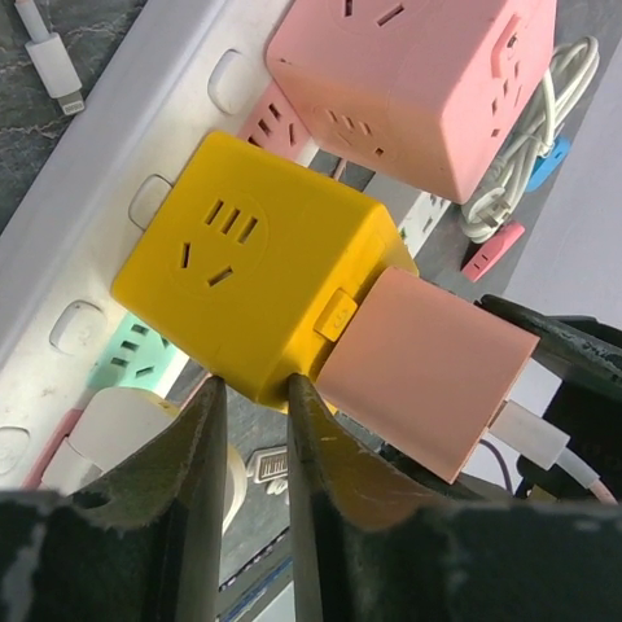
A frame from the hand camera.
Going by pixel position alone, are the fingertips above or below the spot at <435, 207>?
Below.
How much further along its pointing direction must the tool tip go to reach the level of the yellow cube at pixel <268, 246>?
2.4 cm forward.
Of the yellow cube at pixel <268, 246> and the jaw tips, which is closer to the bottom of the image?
The jaw tips.
